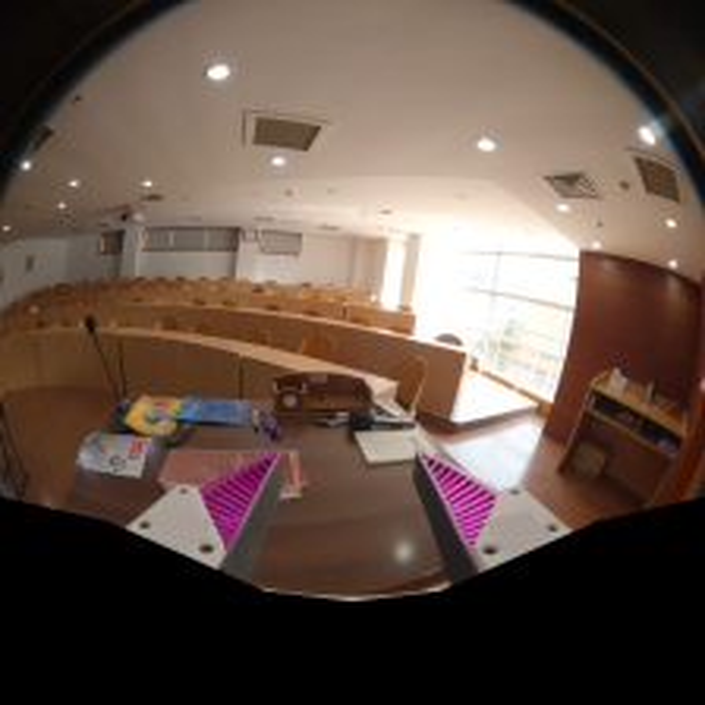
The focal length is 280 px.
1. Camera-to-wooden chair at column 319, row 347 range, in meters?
3.08m
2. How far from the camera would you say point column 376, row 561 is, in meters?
0.44m
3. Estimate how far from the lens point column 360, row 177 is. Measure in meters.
2.29m
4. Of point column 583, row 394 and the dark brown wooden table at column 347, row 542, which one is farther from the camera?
Point column 583, row 394
